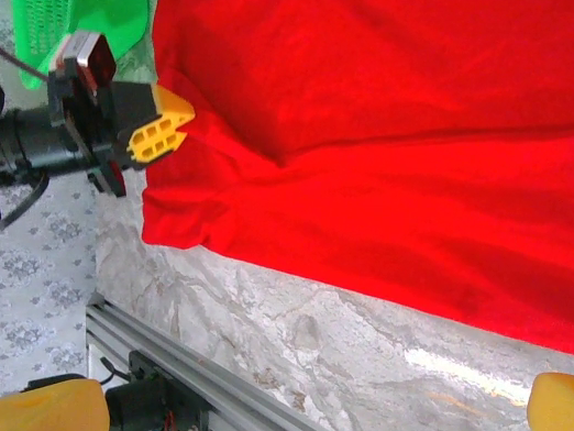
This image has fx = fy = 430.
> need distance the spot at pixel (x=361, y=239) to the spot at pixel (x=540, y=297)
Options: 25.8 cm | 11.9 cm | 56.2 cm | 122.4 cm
11.9 cm
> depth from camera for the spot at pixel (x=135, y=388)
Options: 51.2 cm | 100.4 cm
51.2 cm
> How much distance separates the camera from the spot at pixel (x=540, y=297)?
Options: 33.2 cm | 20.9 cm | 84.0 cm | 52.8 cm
20.9 cm
